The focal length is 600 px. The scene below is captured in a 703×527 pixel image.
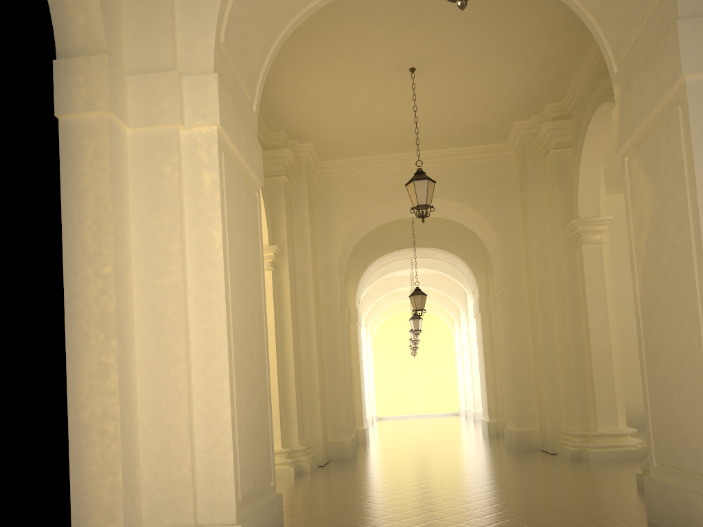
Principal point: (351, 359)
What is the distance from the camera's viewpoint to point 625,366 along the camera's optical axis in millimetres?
16937

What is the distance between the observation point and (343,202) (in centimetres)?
1339

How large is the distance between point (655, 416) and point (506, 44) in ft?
21.5

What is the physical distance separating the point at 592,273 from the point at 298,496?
651 centimetres

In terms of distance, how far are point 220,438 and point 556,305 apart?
8797 millimetres

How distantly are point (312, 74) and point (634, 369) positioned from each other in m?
12.2

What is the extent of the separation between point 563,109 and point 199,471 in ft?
33.0

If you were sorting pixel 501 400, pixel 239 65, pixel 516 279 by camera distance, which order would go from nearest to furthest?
pixel 239 65
pixel 516 279
pixel 501 400

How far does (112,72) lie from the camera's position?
14.8 ft

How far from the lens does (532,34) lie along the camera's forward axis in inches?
355

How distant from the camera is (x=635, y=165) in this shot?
218 inches

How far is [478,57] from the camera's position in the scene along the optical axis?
375 inches

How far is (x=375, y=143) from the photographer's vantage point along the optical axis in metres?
12.5

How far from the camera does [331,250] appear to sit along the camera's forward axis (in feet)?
43.8

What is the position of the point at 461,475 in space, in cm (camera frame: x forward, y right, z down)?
(950, 173, 184)

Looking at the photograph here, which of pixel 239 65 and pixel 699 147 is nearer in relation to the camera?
pixel 699 147

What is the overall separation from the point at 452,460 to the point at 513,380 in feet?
7.74

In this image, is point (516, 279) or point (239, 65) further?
point (516, 279)

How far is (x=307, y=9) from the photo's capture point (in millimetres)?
6167

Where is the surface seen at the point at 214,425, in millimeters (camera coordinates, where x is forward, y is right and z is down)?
(4684, -1067, 518)

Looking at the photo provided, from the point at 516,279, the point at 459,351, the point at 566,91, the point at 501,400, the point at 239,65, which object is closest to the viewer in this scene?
the point at 239,65

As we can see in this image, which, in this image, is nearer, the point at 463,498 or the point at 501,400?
the point at 463,498

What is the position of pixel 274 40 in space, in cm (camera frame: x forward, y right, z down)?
(608, -78, -323)
